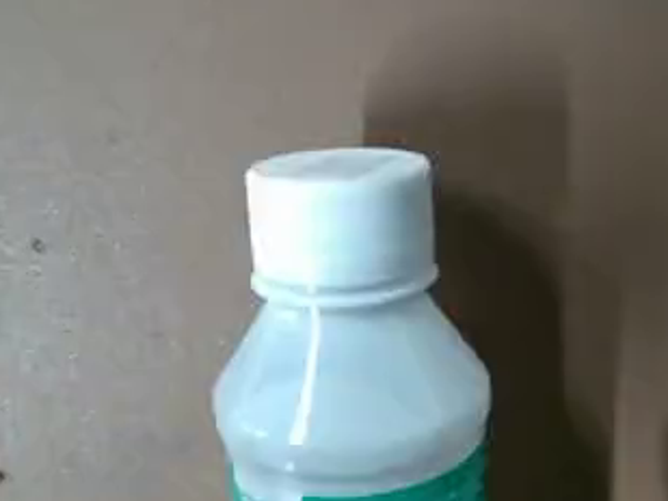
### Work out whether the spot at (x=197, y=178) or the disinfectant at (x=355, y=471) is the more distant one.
the spot at (x=197, y=178)

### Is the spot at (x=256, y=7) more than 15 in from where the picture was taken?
no

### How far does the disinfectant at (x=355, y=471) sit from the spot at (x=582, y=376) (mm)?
57 mm

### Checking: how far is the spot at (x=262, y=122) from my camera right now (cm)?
15.6 cm

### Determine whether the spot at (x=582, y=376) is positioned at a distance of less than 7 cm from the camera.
no

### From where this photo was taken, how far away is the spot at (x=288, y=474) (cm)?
12.5 cm

